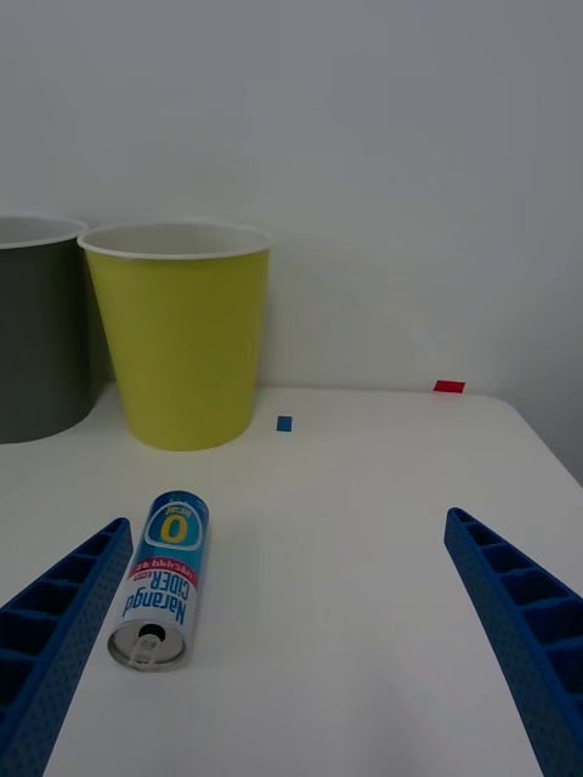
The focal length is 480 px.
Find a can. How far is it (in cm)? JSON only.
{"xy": [162, 580], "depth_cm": 32.8}
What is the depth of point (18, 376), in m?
0.518
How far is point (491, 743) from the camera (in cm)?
29.2
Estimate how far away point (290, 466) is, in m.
0.541
